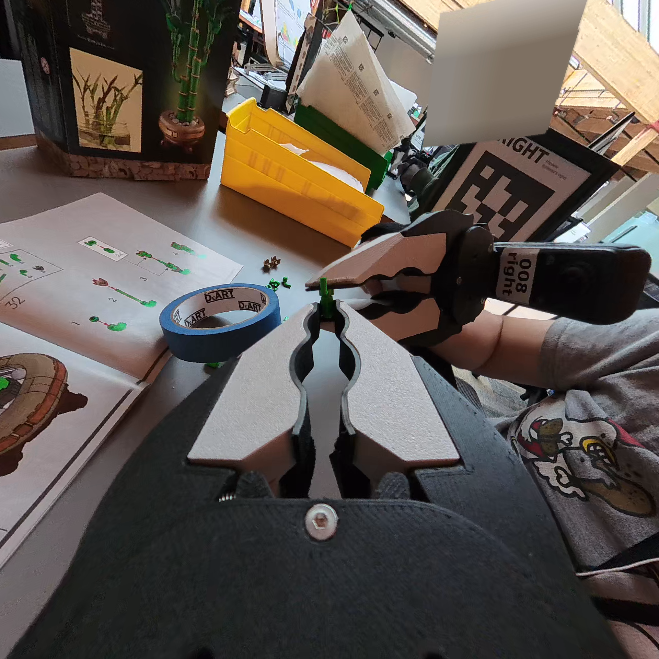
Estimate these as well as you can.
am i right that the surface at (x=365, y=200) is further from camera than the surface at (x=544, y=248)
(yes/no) Yes.
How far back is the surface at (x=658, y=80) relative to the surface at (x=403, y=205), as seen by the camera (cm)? The gap is 321.8 centimetres.
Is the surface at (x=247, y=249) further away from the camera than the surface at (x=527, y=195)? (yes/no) No.
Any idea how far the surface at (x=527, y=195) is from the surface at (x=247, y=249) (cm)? Somewhere around 53.7 centimetres.
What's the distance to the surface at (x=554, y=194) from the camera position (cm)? It's about 51.0 centimetres away.
